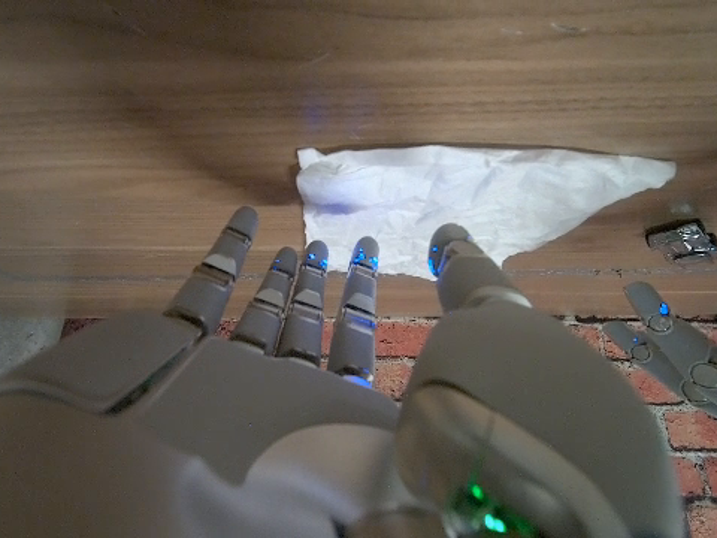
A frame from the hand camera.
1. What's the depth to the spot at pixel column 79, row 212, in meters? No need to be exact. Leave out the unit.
0.21
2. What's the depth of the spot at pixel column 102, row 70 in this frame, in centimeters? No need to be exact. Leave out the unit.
12
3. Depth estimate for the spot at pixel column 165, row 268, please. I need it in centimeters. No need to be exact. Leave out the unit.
32
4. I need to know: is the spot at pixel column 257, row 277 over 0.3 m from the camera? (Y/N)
Y
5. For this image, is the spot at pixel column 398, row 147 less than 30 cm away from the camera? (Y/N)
Y
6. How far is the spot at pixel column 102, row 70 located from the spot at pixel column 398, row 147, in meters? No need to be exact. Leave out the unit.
0.13
